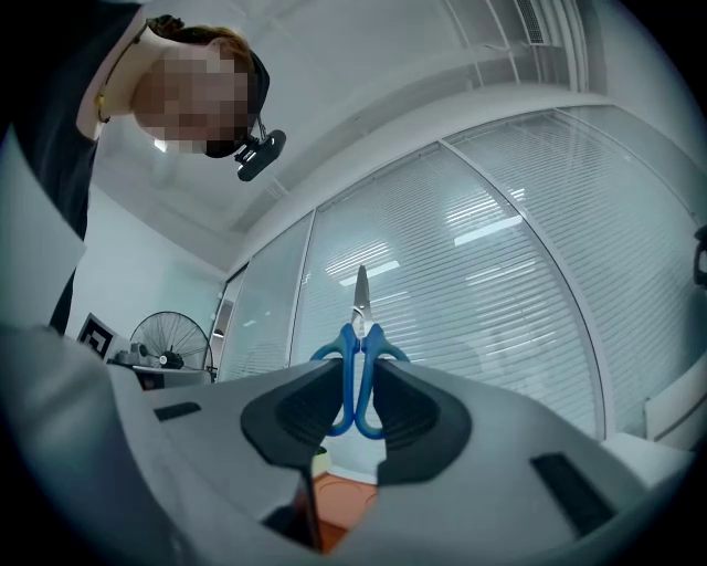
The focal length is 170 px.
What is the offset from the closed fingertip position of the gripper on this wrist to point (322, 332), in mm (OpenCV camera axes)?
(-157, 175, 604)

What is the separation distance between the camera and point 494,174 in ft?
1.815

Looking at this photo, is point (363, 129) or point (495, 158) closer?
point (495, 158)

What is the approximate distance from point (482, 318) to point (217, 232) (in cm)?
340.7

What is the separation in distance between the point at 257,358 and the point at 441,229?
3.894 ft

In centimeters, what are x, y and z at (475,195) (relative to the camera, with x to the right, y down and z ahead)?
(49.3, -36.3, 57.8)

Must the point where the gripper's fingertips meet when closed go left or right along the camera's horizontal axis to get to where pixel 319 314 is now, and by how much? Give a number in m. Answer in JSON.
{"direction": "left", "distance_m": 0.178}

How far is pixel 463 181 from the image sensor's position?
639 mm

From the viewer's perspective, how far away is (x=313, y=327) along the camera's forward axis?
749 millimetres

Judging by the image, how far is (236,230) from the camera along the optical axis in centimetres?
261.3

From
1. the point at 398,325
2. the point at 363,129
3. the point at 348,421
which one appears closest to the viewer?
the point at 348,421

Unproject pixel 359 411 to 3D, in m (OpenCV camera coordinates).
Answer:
(0.000, 0.081, 0.088)

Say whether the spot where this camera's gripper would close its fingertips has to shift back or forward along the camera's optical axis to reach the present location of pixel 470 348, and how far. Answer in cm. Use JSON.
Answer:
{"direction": "forward", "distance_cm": 28.7}

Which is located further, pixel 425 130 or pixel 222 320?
pixel 222 320

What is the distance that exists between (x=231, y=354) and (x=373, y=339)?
5.045ft

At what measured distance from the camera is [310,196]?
4.912ft

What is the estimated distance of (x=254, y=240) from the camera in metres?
1.988

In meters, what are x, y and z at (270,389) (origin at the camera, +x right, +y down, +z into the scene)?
(-0.039, 0.048, 0.060)

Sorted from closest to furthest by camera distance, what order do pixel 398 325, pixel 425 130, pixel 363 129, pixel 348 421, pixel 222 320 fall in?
pixel 348 421, pixel 398 325, pixel 425 130, pixel 363 129, pixel 222 320

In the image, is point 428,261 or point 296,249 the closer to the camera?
point 428,261

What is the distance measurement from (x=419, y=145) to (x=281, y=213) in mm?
1612

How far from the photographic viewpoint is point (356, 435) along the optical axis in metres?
0.451

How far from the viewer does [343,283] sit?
773 mm

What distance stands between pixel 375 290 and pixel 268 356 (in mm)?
704

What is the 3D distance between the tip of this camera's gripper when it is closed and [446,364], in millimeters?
435

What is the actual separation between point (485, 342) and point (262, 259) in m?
1.771

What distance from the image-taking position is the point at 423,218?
682mm
